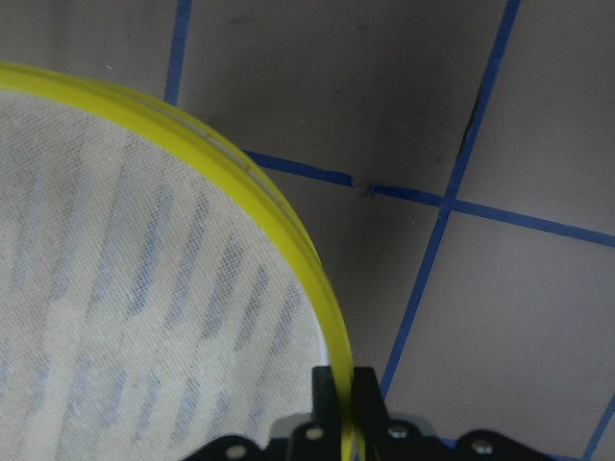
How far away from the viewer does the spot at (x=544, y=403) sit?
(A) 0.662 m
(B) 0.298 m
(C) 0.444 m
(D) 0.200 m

(C) 0.444 m

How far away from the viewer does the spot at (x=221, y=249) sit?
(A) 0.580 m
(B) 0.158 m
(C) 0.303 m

(B) 0.158 m

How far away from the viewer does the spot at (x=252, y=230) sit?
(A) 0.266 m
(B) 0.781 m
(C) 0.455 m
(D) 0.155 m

(D) 0.155 m

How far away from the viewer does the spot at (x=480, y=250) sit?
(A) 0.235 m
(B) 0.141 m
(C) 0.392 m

(C) 0.392 m

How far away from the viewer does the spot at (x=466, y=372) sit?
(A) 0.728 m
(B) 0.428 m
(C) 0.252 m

(B) 0.428 m

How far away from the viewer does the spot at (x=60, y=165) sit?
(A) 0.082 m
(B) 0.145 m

(B) 0.145 m

